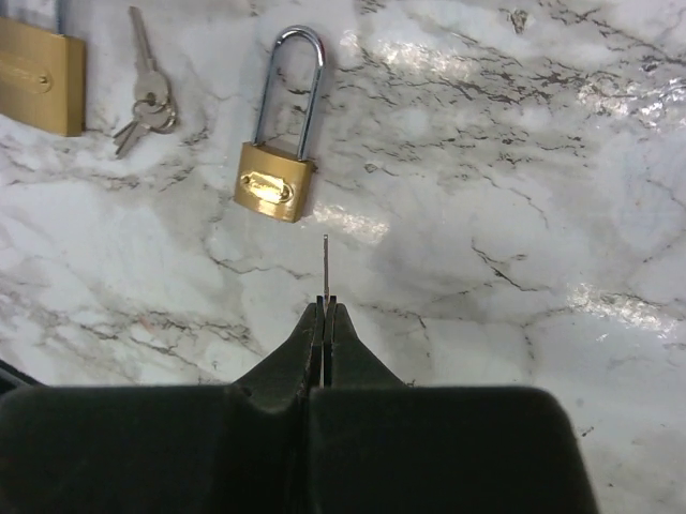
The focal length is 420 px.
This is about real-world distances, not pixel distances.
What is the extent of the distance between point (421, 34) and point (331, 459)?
152mm

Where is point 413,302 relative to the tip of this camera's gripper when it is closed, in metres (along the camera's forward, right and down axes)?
(0.029, 0.035, -0.001)

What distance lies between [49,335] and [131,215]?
0.124 meters

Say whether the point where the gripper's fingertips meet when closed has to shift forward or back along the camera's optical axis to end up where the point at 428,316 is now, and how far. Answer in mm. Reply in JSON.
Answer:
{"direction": "forward", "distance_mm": 29}

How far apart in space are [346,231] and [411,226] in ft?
0.091

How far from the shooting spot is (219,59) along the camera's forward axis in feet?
0.578

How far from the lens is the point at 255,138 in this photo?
17.9 cm

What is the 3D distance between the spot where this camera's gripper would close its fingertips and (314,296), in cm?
4.6

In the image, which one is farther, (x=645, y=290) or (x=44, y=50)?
(x=44, y=50)

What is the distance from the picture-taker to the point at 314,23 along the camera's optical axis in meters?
0.158

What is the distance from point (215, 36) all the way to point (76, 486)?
18.4cm

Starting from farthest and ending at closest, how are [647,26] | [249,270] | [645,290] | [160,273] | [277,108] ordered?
[160,273] > [249,270] > [277,108] > [645,290] > [647,26]

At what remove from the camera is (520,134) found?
0.145 meters

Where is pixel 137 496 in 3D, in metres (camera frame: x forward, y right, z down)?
(0.029, -0.015, 0.017)

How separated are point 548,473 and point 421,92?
0.476ft

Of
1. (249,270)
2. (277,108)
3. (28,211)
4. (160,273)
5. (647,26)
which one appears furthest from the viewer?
(28,211)

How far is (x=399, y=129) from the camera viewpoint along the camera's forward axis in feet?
0.522

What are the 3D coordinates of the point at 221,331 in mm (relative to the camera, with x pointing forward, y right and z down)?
(220, -65, 38)

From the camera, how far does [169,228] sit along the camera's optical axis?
212mm

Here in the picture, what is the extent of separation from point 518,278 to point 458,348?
3.9cm

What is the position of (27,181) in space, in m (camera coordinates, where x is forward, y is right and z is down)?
(0.239, -0.183, -0.045)

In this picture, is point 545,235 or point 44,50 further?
point 44,50

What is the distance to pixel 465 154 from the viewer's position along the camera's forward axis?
154mm

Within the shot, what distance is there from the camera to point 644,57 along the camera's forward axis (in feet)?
0.418

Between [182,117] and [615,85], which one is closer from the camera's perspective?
[615,85]

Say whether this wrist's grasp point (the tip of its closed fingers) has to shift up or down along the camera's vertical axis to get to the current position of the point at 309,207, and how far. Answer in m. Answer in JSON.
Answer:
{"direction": "up", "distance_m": 0.042}

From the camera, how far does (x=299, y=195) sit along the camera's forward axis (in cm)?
17.0
